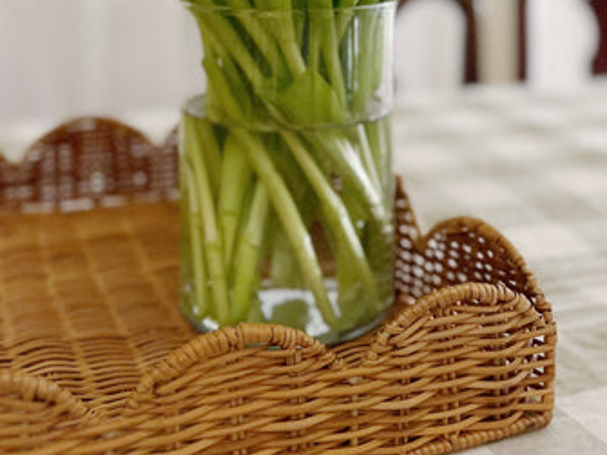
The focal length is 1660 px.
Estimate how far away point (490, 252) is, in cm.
87.1
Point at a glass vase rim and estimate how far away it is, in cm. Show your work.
Position in the image: (289, 9)
Edges: (189, 9), (395, 8)
Size in pixels = √((395 - 189)² + (9 - 8)²) = 206 px
Real size ≈ 10.2 cm
Distance from the camera = focal length × real size / size in pixels = 1660 × 10.2 / 206 = 82.2 cm
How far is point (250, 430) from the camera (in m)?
0.74
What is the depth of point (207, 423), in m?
0.73
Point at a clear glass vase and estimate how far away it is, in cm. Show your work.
Position in the image: (289, 171)
Edges: (281, 323), (299, 11)
Size in pixels = √((299 - 281)² + (323 - 11)²) = 313 px
Real size ≈ 15.7 cm
Distance from the camera = focal length × real size / size in pixels = 1660 × 15.7 / 313 = 83.3 cm
